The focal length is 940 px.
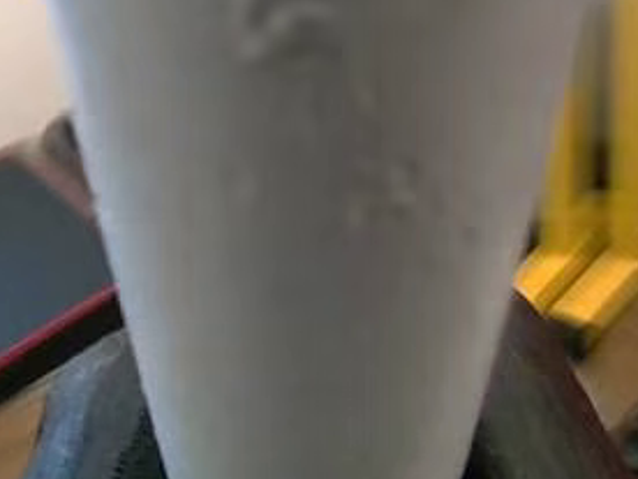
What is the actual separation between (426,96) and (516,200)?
0.49 inches

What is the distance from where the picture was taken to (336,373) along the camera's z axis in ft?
0.20

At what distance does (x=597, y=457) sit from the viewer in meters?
0.07

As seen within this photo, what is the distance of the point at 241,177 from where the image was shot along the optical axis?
53mm

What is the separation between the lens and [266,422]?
0.201 feet

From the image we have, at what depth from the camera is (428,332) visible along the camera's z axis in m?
0.06

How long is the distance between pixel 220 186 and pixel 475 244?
0.02 m

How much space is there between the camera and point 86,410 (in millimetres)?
68

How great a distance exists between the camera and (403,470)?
6.4 cm

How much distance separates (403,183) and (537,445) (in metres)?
0.03

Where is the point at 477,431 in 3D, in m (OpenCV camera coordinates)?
(0.011, 0.014, 0.070)

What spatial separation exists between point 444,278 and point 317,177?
12 mm

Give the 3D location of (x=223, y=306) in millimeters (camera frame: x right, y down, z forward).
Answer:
(-6, 4, 59)

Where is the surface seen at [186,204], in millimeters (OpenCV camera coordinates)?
(-8, -2, 55)

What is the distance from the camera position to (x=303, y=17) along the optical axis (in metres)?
0.05

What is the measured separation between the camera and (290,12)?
4.6 cm
